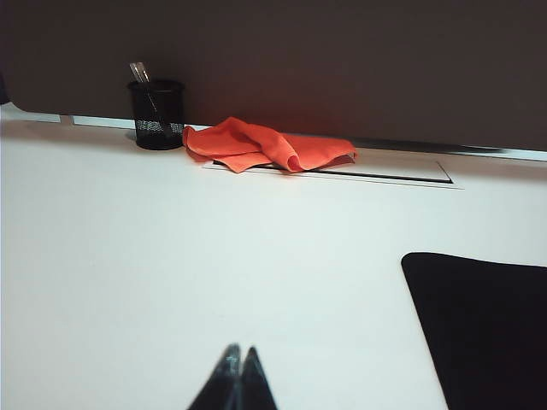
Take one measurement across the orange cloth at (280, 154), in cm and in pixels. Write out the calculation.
True size ≈ 26.5 cm
Opposite edges: (182, 134), (334, 165)
Size in pixels = √((334 - 182)² + (165 - 134)²) = 155 px
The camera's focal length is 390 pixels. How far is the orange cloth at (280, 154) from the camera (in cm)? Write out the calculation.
Depth = focal length · true size / size in pixels = 390 · 26.5 / 155 = 66.7 cm
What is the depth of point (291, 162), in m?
0.60
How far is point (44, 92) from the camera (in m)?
0.72
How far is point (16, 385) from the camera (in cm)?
26.2
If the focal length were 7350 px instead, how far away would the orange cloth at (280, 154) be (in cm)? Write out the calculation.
Depth = focal length · true size / size in pixels = 7350 · 26.5 / 155 = 1256.6 cm
